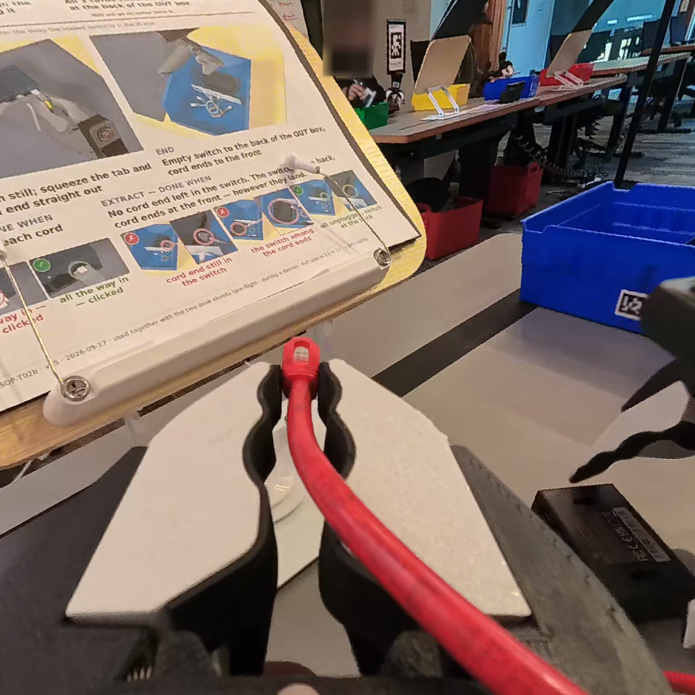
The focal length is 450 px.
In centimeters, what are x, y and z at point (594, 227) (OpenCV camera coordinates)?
(33.7, -15.8, 69.6)

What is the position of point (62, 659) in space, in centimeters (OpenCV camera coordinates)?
(-3.7, 4.0, 4.9)

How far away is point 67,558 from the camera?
0.062 meters

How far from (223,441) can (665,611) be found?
0.951 ft

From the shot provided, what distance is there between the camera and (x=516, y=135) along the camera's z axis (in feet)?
10.764

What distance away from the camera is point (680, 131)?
17.751 feet

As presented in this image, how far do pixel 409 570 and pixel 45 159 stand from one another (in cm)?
27.6

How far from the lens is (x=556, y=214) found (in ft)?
2.036

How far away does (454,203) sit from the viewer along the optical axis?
2.952 meters

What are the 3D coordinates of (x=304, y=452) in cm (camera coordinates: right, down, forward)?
(-0.9, 2.2, 8.6)

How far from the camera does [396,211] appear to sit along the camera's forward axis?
0.333m

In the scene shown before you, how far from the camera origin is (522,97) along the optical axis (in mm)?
3058

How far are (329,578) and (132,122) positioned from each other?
11.30 inches

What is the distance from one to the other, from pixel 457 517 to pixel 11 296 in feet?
0.726

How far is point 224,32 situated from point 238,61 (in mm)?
25

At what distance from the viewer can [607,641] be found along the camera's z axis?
5.9cm

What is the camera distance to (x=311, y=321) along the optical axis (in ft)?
0.908
